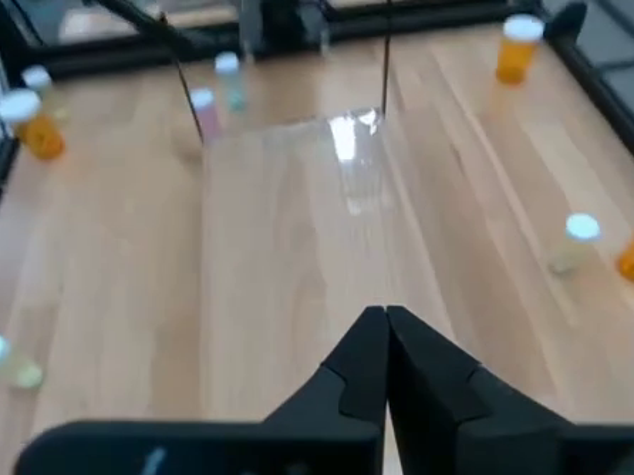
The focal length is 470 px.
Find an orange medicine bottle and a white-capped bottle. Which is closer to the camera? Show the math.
Orange medicine bottle: pixel (17, 108), depth ≈ 52.0 cm
White-capped bottle: pixel (573, 249), depth ≈ 40.3 cm
Compare the depths: 40.3 < 52.0
Closer to the camera: white-capped bottle
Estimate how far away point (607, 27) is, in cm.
204.4
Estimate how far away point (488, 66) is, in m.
0.624
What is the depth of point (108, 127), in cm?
58.8
